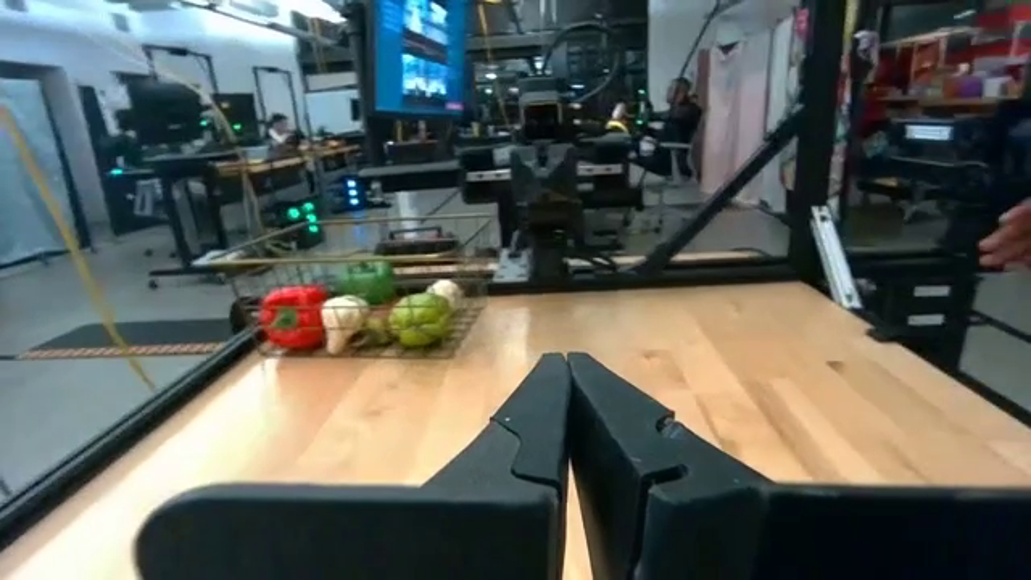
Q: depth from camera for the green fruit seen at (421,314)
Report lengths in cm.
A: 58.6
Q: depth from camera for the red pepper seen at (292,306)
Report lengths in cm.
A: 60.1
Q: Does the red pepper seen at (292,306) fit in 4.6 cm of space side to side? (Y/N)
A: N
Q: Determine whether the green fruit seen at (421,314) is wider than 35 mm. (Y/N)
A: Y
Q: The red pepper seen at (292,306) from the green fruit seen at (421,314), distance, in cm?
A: 15.3
